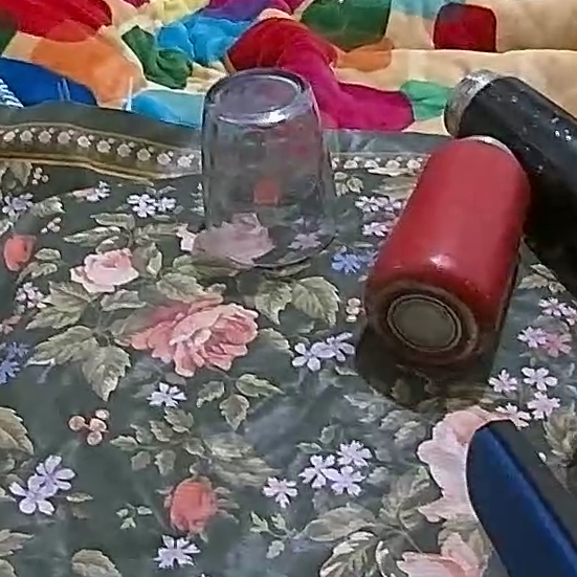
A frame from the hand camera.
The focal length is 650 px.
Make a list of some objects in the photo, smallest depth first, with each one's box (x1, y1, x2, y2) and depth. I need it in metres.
- red cylindrical bottle: [364, 136, 530, 368]; 0.242 m
- clear glass cup: [198, 69, 335, 267]; 0.312 m

